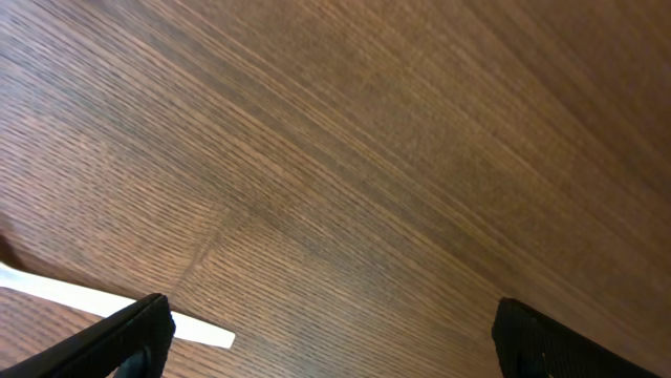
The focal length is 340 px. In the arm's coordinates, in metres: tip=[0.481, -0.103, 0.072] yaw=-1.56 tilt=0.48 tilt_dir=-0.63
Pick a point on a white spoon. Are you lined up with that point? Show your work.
White spoon: at (101, 303)
Going straight down, the gripper lands at: (283, 246)
Error right in the image ≈ -0.084 m
Error up in the image ≈ -0.021 m
Image right, in the arm's axes = (cos(yaw), sin(yaw)) = (cos(-1.56), sin(-1.56)) = (0.011, -1.000)
Image up, in the arm's axes = (-sin(yaw), cos(yaw)) = (1.000, 0.011)
Move = error right · image right + error up · image up = -0.084 · (0.011, -1.000) + (-0.021) · (1.000, 0.011) = (-0.022, 0.084) m
Goal = tip + move = (0.481, -0.103) + (-0.022, 0.084) = (0.459, -0.019) m
Distance to move = √((-0.022)² + 0.084²) = 0.087 m
Lined up (within 0.02 m)? 0.087 ≥ 0.02, so no
